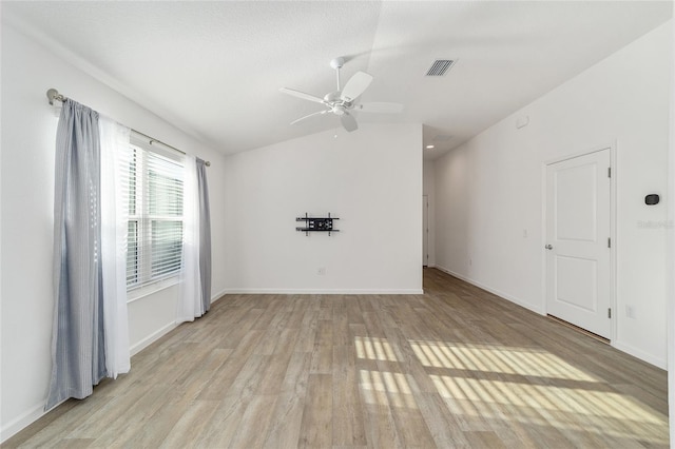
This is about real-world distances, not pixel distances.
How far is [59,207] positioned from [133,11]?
4.49 feet

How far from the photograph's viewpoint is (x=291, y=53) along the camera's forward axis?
2.33 meters

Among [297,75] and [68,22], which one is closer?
[68,22]

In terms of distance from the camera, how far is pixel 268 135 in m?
4.27

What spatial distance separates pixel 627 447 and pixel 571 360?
1.05m

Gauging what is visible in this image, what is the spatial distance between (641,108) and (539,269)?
82.0 inches

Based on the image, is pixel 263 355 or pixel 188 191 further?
pixel 188 191

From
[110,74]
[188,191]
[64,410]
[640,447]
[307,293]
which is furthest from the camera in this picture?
[307,293]

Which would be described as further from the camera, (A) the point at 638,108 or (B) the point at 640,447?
(A) the point at 638,108

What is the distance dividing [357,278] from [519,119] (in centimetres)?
355

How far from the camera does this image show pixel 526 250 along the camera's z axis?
3865mm

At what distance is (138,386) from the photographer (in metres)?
2.05

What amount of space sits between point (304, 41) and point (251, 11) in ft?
1.67

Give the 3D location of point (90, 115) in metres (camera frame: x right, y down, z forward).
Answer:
(-1.89, -0.83, 2.01)

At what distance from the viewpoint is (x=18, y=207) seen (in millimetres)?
1616

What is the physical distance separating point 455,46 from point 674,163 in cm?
202

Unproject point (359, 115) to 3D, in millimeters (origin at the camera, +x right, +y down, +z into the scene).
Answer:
(358, -1808, 4359)

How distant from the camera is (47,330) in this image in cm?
178

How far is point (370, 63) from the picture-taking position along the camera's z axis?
9.01ft

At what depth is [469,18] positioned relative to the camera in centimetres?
214

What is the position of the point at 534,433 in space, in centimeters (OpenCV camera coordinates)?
(117, 124, 156)

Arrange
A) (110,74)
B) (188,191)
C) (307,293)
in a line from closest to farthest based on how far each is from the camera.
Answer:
(110,74) → (188,191) → (307,293)

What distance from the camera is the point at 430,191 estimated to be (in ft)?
24.6
